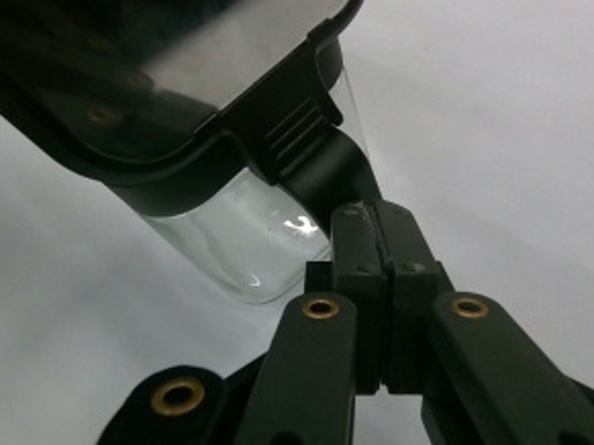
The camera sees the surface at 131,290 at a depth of 19.1 centimetres.
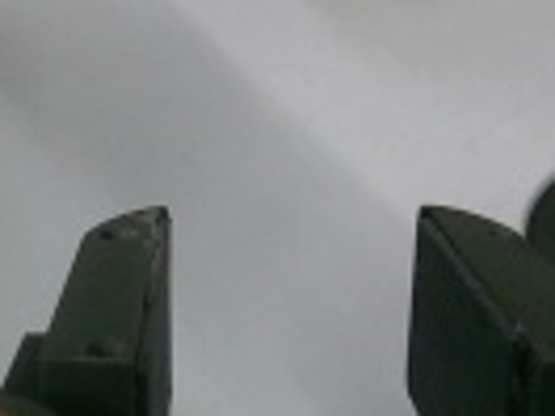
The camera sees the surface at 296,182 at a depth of 25.7 centimetres.
